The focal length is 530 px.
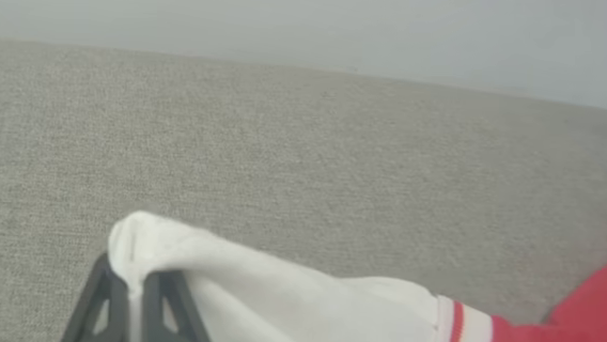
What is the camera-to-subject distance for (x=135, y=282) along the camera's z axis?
0.085m

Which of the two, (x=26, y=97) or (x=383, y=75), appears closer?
(x=26, y=97)

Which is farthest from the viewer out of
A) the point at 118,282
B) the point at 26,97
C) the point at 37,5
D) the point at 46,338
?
the point at 37,5

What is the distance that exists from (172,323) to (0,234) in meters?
0.140

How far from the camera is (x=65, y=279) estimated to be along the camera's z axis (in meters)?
0.179

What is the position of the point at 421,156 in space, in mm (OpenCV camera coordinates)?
(66, -8, 333)

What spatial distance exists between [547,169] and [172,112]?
0.753 feet

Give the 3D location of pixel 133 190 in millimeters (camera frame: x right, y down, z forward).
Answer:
(-76, 8, 230)

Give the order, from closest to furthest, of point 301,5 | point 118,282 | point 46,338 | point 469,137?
point 118,282
point 46,338
point 469,137
point 301,5

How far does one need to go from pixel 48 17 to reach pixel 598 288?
0.484 meters

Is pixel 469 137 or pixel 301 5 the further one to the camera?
pixel 301 5

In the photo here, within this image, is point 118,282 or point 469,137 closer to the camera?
point 118,282

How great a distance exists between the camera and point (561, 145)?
404mm

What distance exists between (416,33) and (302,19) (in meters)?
0.126

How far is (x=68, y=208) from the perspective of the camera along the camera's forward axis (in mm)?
209

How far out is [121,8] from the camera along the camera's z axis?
0.506m

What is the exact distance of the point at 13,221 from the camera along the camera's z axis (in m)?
0.193

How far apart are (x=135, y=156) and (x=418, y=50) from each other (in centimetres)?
44.3

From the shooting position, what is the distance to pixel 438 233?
0.892 ft

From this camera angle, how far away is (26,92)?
0.280 meters

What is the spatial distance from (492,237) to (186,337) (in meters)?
0.230

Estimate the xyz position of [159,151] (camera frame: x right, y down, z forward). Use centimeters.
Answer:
(-7.2, -1.1, 26.2)

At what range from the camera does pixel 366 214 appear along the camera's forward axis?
10.55 inches
